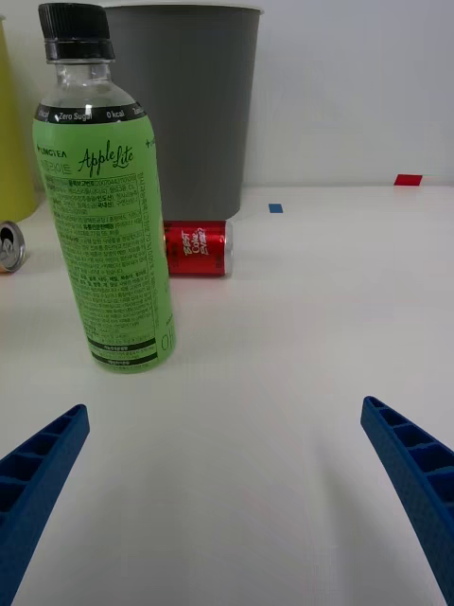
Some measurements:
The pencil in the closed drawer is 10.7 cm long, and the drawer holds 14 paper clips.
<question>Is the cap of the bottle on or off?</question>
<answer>The cap is on.</answer>
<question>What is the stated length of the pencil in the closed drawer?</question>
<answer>The pencil is stated to be 10.7 cm long.</answer>
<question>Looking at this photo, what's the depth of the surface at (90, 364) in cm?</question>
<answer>About 27.1 centimeters from the camera.</answer>
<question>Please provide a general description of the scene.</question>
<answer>A bottle with a green label and a black cap stands on a white surface, with a red can lying near it and part of another can visible at the left edge. A large dark grey container and part of a yellow object are in the background. Two blue gripper fingers are visible at the lower left and lower right.</answer>
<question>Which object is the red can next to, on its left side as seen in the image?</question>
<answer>The red can is next to the green bottle.</answer>
